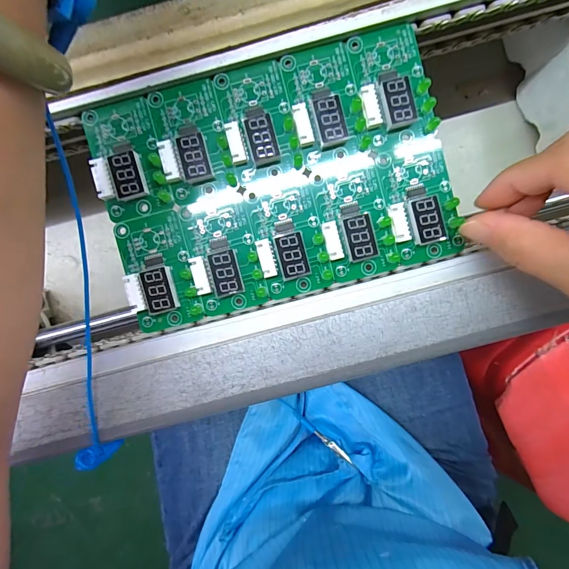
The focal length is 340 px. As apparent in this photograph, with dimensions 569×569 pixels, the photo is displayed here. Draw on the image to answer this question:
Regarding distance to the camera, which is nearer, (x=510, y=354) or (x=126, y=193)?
(x=126, y=193)

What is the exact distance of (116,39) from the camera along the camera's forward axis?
0.554ft

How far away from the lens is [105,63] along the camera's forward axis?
0.171m

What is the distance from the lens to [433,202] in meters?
0.179

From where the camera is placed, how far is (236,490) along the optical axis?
0.330 meters

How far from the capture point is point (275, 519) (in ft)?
0.964

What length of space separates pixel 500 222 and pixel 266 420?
283 mm

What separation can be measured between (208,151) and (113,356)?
12.3cm

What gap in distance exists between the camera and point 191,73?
0.593 feet

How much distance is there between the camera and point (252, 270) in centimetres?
18.8

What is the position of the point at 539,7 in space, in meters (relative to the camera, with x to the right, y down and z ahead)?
(0.144, -0.157, 0.195)

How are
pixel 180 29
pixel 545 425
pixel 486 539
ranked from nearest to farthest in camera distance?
pixel 180 29
pixel 486 539
pixel 545 425

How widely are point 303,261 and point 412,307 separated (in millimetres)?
61

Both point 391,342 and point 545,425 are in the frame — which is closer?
point 391,342

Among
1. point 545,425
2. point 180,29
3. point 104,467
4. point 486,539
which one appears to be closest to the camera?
point 180,29

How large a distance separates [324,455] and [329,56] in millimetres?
327

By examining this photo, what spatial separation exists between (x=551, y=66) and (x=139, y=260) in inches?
12.24

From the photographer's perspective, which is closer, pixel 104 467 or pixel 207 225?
pixel 207 225

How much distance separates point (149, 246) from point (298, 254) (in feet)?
0.266

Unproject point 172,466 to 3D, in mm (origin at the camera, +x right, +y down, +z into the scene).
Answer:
(-114, 185, 350)

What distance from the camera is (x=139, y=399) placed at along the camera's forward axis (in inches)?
7.05

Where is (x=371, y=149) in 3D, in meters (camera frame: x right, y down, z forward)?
(0.047, -0.072, 0.185)

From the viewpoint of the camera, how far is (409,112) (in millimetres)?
177
